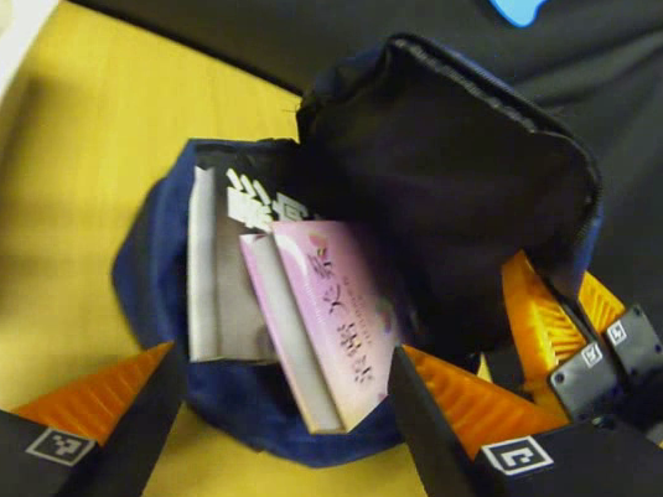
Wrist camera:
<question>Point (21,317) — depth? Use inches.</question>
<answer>around 8.0 inches</answer>
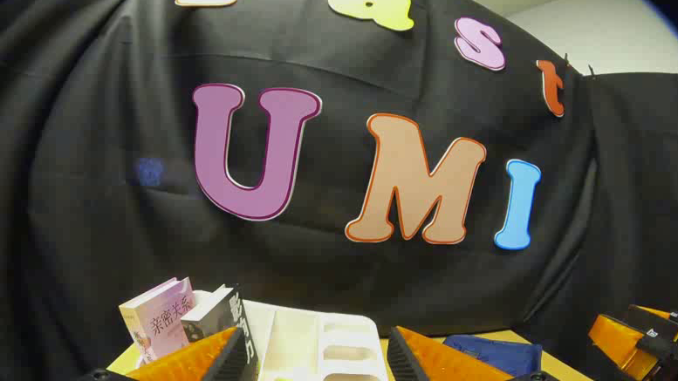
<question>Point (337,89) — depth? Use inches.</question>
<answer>around 22.1 inches</answer>
